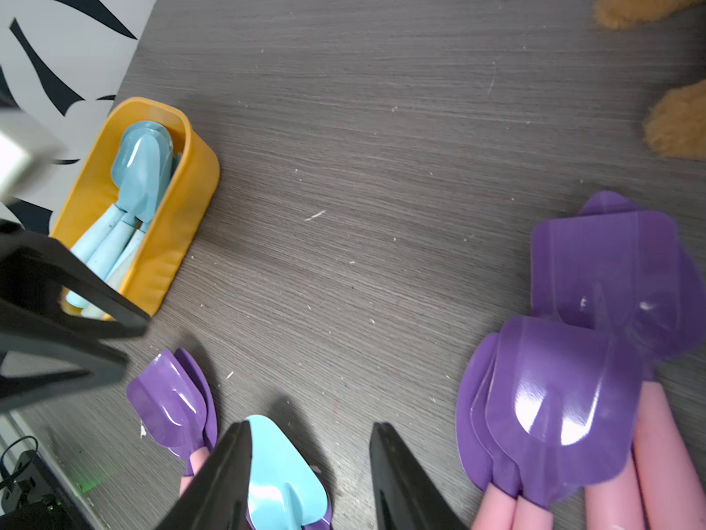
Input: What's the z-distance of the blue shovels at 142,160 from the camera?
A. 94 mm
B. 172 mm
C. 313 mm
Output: C. 313 mm
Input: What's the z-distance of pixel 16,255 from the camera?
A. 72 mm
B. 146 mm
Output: B. 146 mm
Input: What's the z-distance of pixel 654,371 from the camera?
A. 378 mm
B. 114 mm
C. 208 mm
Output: C. 208 mm
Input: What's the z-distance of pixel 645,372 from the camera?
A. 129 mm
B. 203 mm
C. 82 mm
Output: B. 203 mm
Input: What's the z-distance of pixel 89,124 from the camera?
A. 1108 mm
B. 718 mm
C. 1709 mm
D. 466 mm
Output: D. 466 mm
